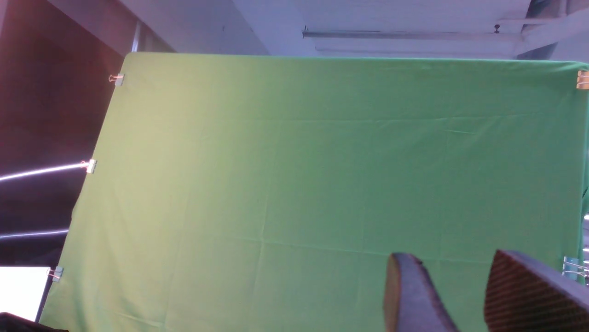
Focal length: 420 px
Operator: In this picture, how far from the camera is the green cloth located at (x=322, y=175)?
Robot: Around 0.735m.
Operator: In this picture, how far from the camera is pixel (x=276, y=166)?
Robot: Around 0.770m.
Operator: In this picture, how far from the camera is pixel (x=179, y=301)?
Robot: Around 0.776m.
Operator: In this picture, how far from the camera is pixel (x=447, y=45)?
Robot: Around 2.707m.
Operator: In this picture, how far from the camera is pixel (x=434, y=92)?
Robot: Around 0.705m.
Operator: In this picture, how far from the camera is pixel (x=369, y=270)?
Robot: Around 0.671m.
